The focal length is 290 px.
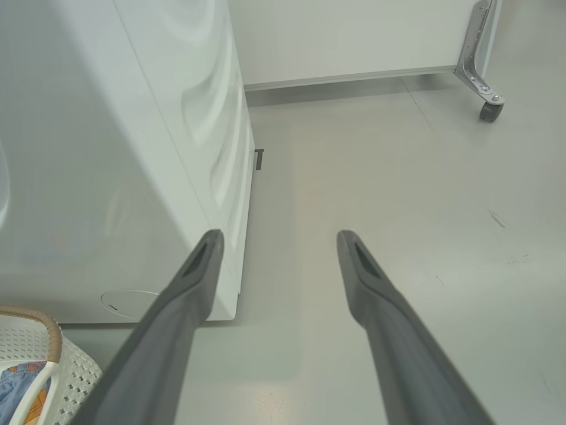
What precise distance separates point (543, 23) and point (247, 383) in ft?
6.233

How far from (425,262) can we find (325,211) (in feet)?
0.654

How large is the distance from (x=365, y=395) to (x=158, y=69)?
39.7 centimetres

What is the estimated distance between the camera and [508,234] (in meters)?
0.505

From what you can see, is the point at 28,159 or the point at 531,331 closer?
the point at 28,159

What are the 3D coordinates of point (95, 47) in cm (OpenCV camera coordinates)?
(-9.8, -8.6, 15.0)

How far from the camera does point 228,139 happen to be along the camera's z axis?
443mm

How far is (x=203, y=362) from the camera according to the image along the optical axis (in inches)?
14.94

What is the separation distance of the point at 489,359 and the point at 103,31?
497 mm

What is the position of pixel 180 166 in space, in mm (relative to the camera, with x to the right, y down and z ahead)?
(-89, -39, 248)

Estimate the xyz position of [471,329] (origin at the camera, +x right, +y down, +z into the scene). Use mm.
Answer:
(251, 157, 388)

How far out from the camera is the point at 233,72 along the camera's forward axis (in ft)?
1.640

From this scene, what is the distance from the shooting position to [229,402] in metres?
0.341

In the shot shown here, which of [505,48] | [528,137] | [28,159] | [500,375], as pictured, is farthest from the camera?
[505,48]

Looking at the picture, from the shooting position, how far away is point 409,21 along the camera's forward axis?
766 millimetres

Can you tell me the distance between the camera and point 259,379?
1.177 ft

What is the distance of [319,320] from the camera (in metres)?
0.414

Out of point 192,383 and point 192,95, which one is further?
point 192,383

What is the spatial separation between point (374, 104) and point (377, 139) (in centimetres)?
19.3

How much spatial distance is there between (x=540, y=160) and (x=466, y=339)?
0.493 m

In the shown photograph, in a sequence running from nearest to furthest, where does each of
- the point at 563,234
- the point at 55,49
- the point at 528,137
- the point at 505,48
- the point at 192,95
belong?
the point at 55,49 → the point at 192,95 → the point at 563,234 → the point at 528,137 → the point at 505,48

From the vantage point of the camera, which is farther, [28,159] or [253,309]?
[253,309]

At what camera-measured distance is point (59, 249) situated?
23.9cm
